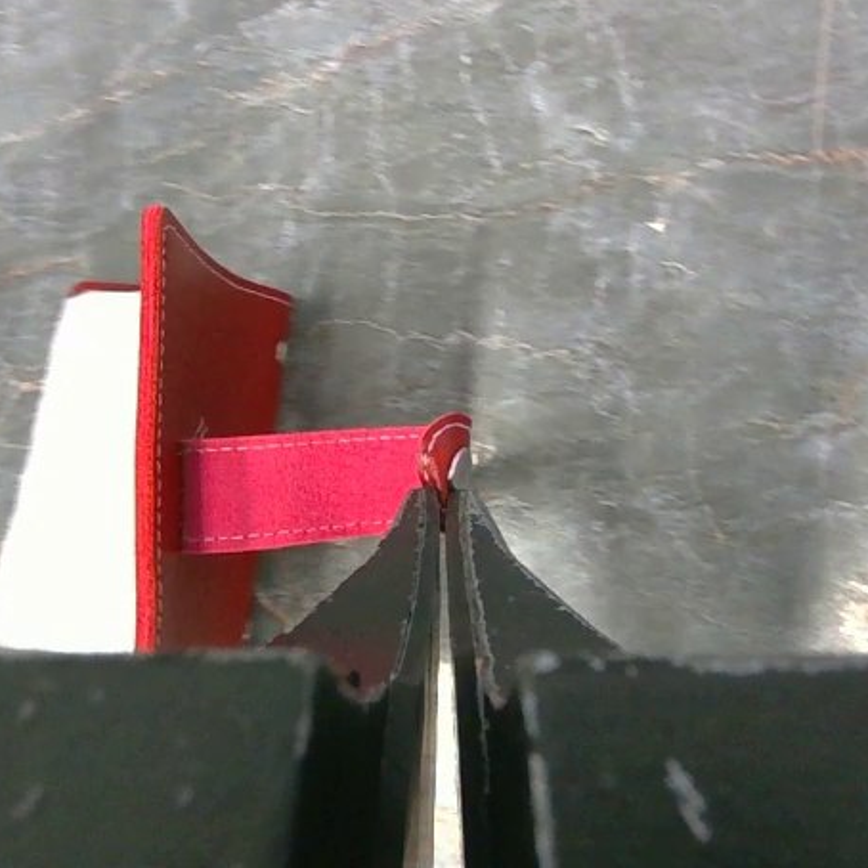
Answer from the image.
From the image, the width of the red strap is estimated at 2cm.
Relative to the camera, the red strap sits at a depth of 16cm.
